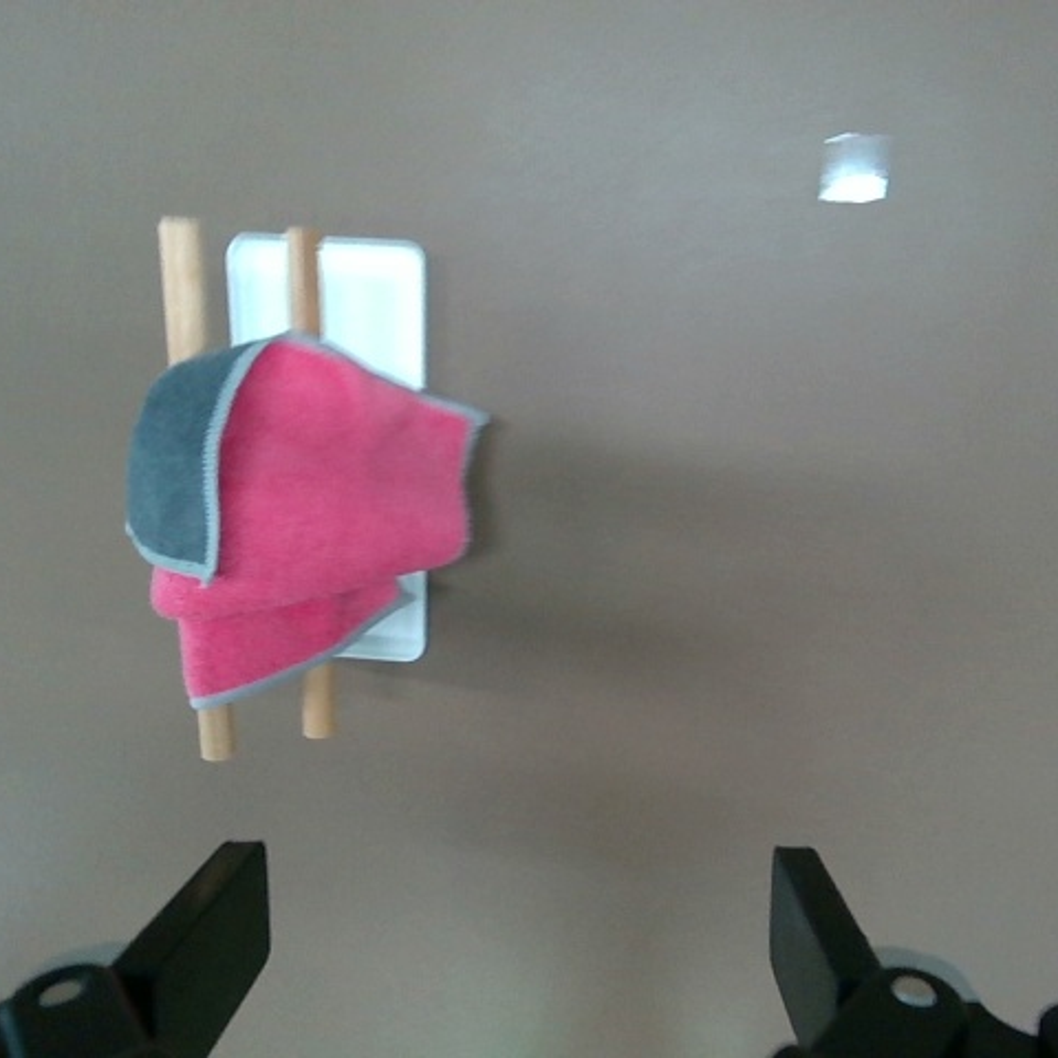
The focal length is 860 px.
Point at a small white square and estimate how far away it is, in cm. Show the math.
Location: (858, 159)
Opposite edges: (852, 204), (857, 135)
Size in pixels = sqrt((857 - 852)**2 + (204 - 135)**2) = 69 px
Actual size ~ 3.3 cm
Distance from the camera = focal length * actual size / size in pixels = 860 * 3.3 / 69 = 41.1 cm
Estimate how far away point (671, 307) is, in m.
0.455
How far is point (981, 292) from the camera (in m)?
0.444
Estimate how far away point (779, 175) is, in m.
0.434
